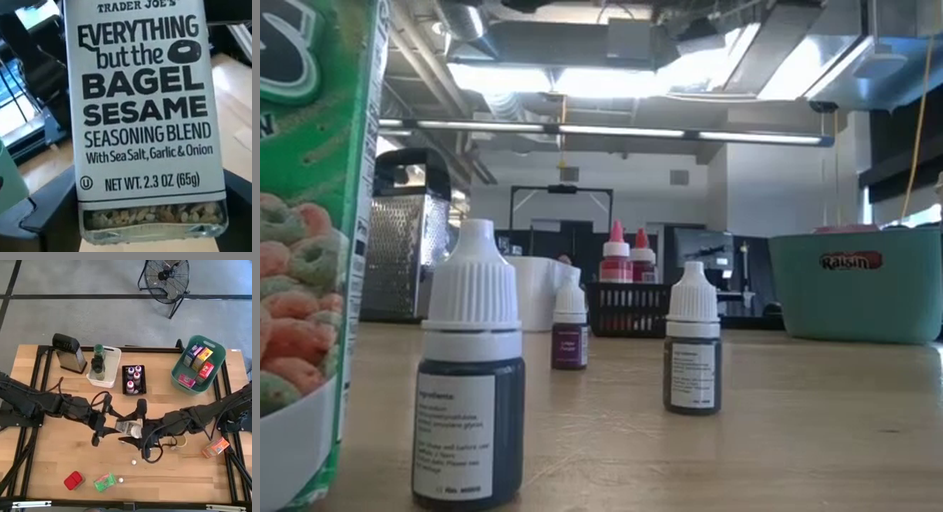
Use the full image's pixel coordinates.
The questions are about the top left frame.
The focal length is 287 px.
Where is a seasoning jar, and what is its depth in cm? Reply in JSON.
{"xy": [141, 104], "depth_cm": 8.3}
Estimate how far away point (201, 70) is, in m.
0.08
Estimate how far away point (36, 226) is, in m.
0.06
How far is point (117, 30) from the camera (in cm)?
8.4
